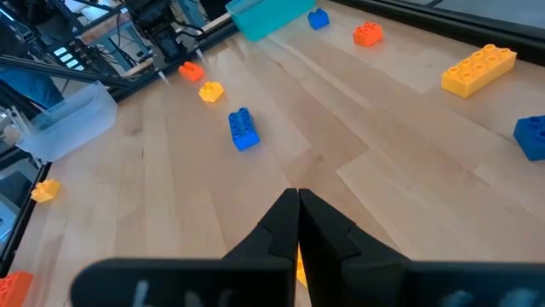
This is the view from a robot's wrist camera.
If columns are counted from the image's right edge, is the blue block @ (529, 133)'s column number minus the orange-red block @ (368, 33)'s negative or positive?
negative
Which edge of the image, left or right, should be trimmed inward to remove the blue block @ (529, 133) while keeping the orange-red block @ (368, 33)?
right
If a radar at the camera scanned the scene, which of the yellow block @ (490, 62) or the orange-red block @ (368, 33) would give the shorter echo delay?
the yellow block
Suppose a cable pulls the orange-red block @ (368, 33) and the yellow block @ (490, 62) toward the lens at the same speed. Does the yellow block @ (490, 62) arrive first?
yes
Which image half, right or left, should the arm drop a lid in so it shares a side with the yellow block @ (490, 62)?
right
